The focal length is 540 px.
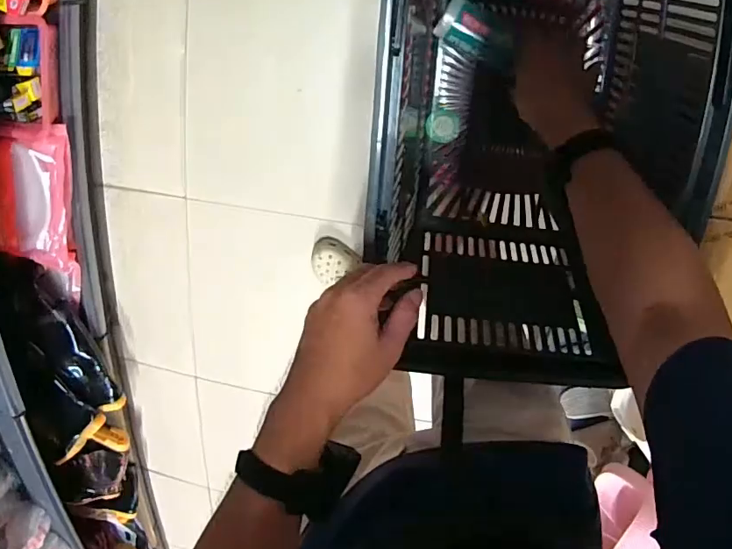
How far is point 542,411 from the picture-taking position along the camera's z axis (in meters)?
0.572

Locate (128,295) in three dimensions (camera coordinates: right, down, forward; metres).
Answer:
(-0.702, 0.072, 1.494)

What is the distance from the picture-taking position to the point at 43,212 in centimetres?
111.0

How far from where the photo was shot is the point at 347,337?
1.312ft

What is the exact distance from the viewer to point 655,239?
35.8 centimetres

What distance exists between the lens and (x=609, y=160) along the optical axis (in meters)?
0.409

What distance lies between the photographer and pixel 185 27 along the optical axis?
108.8cm

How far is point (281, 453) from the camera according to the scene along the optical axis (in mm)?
380

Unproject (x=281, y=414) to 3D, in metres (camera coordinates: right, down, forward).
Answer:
(-0.063, 0.108, 0.399)

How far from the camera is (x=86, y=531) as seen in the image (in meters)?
1.788

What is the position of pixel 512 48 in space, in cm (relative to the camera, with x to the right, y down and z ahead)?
(16.7, -25.0, 55.2)

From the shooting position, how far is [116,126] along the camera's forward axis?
1.240 meters
